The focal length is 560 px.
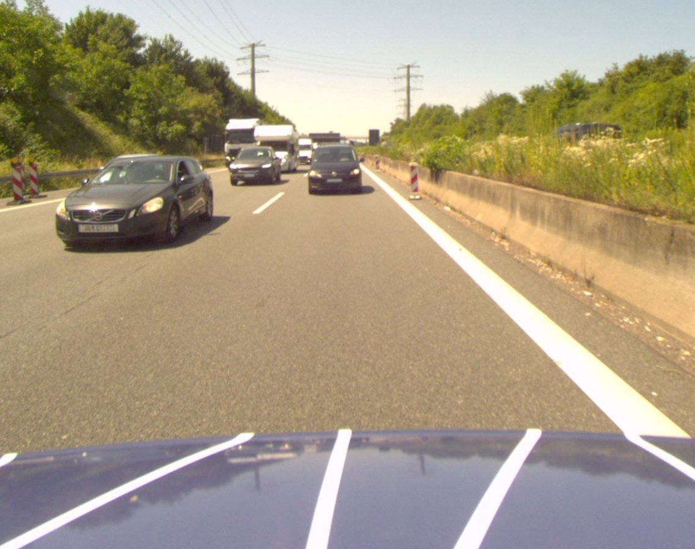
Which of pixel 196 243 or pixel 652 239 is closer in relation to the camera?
pixel 652 239

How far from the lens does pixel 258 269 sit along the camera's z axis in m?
7.84

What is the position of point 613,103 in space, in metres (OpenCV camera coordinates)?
(27.40, -17.50, 55.05)

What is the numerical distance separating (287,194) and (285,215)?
551 centimetres

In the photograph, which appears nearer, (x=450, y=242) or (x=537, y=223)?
(x=537, y=223)

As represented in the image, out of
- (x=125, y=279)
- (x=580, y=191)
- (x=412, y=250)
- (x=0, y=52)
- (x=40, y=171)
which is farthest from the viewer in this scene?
(x=0, y=52)

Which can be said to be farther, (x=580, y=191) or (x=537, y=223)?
(x=537, y=223)

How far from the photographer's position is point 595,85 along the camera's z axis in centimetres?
7449

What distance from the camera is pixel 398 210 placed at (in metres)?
13.7

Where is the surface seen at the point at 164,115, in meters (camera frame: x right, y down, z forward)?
(-18.41, -15.86, 53.97)

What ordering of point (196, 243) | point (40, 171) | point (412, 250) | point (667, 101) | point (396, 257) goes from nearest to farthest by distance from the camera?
point (396, 257) → point (412, 250) → point (196, 243) → point (40, 171) → point (667, 101)

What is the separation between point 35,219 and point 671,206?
46.1 ft

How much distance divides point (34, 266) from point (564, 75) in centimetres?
7525

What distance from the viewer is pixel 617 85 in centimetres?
5508

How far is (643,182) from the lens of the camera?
20.0ft

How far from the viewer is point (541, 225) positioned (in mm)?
7503

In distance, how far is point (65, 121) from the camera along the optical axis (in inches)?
1480

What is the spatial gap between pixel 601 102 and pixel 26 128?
5296cm

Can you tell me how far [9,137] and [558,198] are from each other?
2781cm

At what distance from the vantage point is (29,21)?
2999cm

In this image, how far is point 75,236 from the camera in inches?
334

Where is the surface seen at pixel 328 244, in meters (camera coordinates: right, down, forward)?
(-0.31, -0.55, 9.57)

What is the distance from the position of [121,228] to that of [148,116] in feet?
151
